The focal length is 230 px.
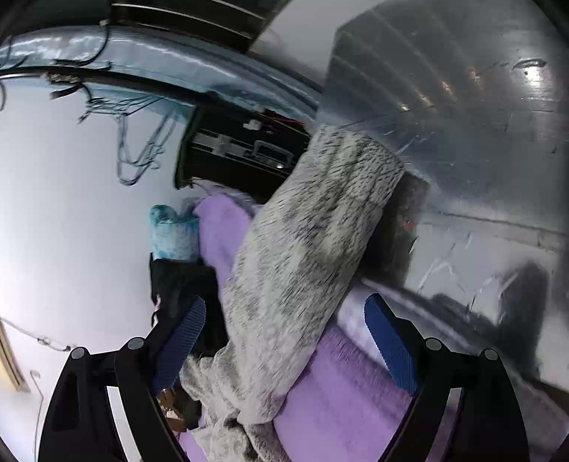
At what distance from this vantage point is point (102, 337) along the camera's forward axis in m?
1.049

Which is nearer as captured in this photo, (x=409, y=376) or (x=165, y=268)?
(x=409, y=376)

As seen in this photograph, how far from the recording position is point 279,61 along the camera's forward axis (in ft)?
1.982

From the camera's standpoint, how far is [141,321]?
3.879ft

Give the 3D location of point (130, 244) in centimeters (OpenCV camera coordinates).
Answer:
(-85.9, 6.9, 108.4)

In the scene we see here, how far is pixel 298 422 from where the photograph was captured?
23.9 cm

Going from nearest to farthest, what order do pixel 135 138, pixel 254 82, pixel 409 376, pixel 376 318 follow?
pixel 409 376, pixel 376 318, pixel 254 82, pixel 135 138

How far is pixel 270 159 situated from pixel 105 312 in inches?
52.35

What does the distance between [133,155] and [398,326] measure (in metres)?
1.302

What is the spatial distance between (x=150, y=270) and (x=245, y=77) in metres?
1.078

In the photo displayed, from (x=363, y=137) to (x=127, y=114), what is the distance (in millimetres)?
1270

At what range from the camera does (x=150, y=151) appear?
1019 mm

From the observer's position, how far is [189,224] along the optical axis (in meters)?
0.877

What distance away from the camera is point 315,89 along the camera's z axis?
692 millimetres

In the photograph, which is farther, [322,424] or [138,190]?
[138,190]

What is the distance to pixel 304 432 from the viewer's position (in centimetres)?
22.4

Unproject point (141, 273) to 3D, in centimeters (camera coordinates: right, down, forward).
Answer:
(-83.1, 24.1, 114.6)
